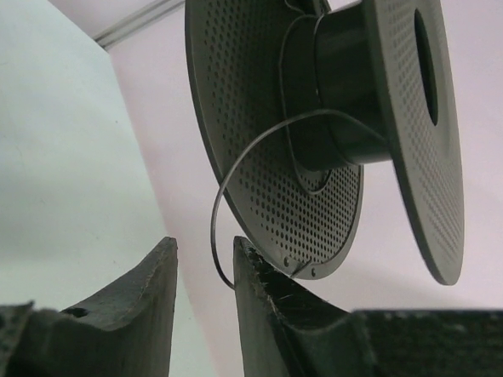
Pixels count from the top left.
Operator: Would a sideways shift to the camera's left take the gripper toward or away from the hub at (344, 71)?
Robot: away from
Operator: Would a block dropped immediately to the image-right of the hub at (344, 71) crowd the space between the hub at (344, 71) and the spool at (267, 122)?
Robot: no
